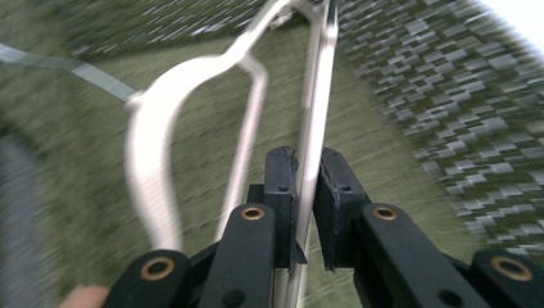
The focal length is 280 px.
Judging by eye, the surface at column 223, row 111 is 24.5 cm from the camera.
The distance between the lens and the surface at column 75, row 86 is 22.1 cm.
The photo places the surface at column 139, row 273 at a depth of 5.5 cm.
The distance between the lens and the surface at column 495, row 57 is 16.4 cm.
From where the picture was taken, the surface at column 176, row 49 is about 27.0 cm away.
Judging by eye, the surface at column 51, row 218 is 13.0 cm from the camera.
